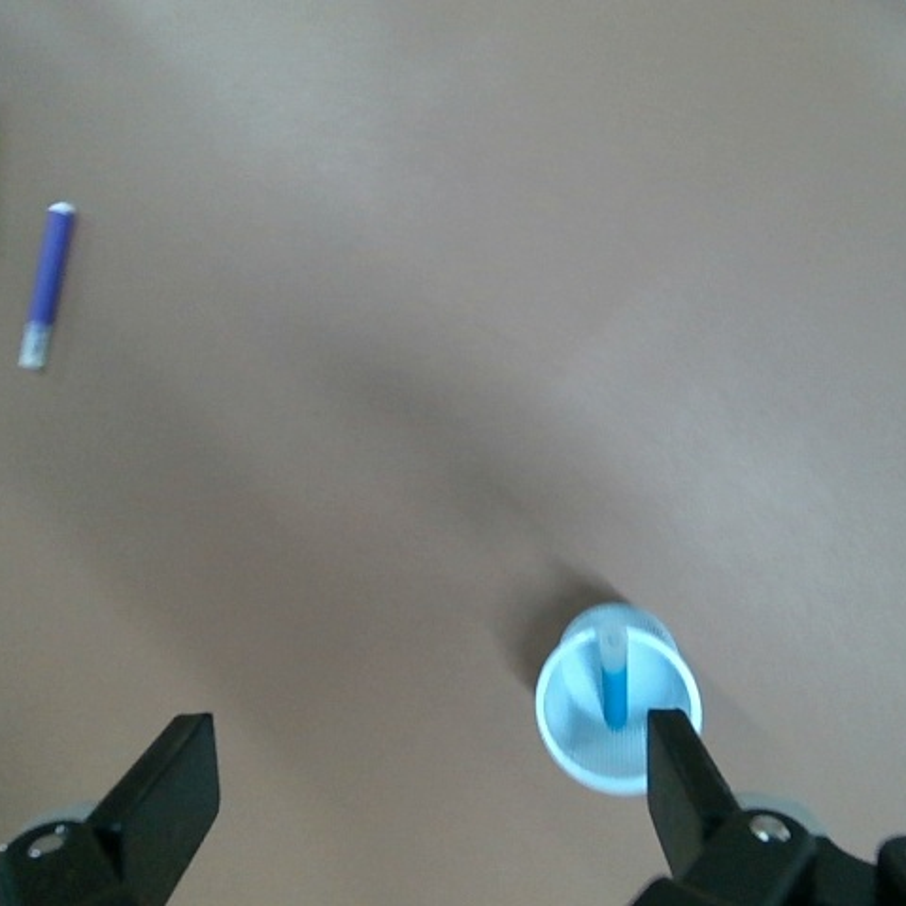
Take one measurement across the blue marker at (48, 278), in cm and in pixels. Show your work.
Real size: about 13.4 cm
Opposite edges: (31, 368), (63, 203)
Size in the image = sqrt((63 - 31)^2 + (368 - 203)^2) = 168 px
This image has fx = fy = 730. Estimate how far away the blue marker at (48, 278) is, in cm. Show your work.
Distance = focal length * real size / size in the image = 730 * 13.4 / 168 = 58.2 cm
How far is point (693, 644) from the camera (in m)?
0.480
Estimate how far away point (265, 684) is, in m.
0.543
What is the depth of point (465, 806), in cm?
51.0
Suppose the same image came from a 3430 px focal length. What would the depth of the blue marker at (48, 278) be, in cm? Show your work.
Distance = focal length * real size / size in the image = 3430 * 13.4 / 168 = 273.6 cm
